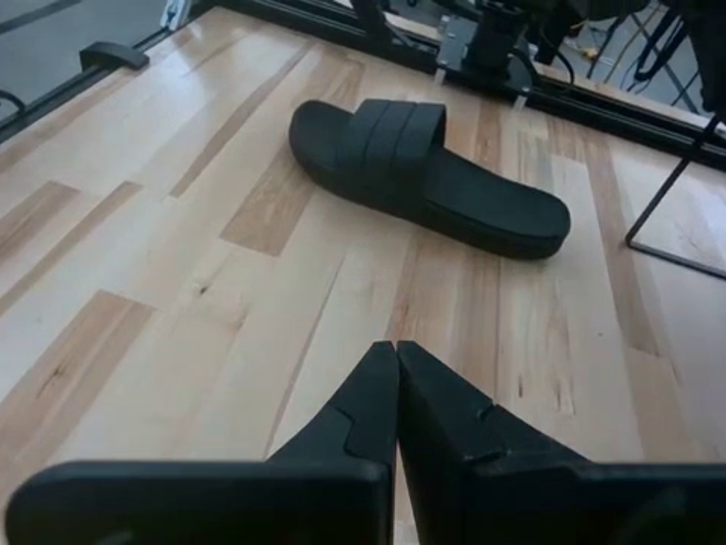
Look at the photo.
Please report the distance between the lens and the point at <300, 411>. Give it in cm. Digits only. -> 27.5
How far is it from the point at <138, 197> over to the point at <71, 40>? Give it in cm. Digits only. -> 241.5
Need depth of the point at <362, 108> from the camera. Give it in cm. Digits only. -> 42.1
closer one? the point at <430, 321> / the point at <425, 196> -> point at <430, 321>
